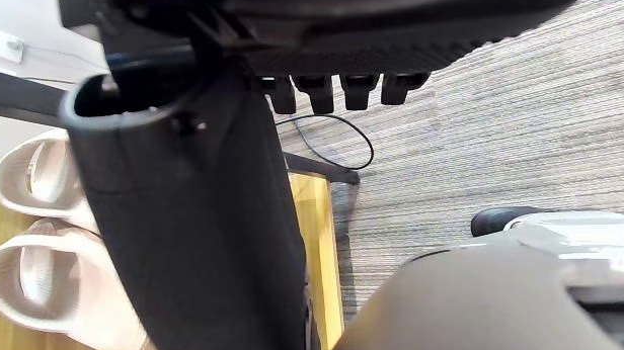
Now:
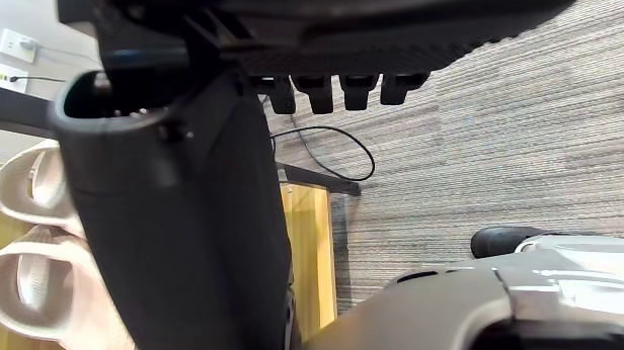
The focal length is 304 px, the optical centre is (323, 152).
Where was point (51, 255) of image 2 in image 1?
[55, 246]
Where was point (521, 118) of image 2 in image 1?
[516, 100]
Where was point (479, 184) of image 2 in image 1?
[477, 167]
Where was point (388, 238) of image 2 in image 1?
[389, 224]
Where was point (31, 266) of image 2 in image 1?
[35, 259]
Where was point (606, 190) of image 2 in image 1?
[601, 167]
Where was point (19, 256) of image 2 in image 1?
[22, 249]
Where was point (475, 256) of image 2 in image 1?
[474, 237]
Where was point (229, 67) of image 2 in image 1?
on the gripper
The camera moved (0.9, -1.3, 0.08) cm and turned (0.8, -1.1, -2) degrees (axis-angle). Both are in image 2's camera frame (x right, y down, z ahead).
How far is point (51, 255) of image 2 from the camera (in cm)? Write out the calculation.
In image 1: (55, 246)
Lens distortion: small
With the camera's turn undone = (55, 246) rotated by (-0.8, 1.1, 2) degrees = (61, 240)
Disparity in y = 240 - 255 = -15 px
Pixels from centre = 240 - 152 = 88 px
Depth = (focal length * move down - pixels from centre * move ahead) / disparity = (304 * (-1.3) - 88 * 0.08) / (-15) = (-395.2 - 7.04) / (-15) = -402.24 / (-15) = 26.8 cm
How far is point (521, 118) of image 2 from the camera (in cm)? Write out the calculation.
In image 1: (516, 100)
Lens distortion: small
With the camera's turn undone = (516, 100) rotated by (-0.8, 1.1, 2) degrees = (526, 111)
Disparity in y = 111 - 118 = -7 px, too small to triangulate
Depth ≈ 51.9 cm
